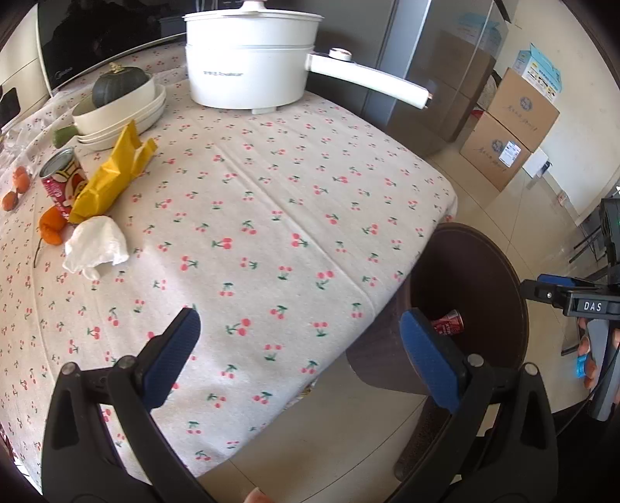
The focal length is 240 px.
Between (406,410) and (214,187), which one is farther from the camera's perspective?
(406,410)

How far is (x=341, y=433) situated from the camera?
362 mm

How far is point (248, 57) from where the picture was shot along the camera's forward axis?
249mm

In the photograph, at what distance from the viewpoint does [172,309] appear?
0.540ft

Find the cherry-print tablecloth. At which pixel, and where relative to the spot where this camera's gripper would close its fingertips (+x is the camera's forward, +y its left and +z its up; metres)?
(295, 217), offset (0.094, 0.004, 0.060)

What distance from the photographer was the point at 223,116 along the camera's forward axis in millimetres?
325

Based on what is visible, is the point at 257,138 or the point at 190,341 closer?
the point at 190,341

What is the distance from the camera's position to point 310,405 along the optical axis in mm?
391

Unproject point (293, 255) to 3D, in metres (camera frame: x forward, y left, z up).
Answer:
(0.200, 0.005, -0.010)

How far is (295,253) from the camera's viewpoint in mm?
202

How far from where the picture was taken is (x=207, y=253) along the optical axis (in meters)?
0.191

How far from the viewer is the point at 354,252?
21.1cm

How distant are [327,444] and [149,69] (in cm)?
86.3

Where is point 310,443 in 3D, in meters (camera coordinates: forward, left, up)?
(0.346, -0.022, -0.393)

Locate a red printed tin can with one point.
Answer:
[62, 182]

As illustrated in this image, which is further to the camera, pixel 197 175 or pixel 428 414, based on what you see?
pixel 428 414

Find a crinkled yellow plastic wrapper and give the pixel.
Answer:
(112, 174)

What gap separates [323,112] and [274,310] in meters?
0.346

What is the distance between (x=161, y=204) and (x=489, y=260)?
467mm

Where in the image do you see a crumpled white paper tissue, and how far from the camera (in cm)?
[97, 246], 16.4 cm

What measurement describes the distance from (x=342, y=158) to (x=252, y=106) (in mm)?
165
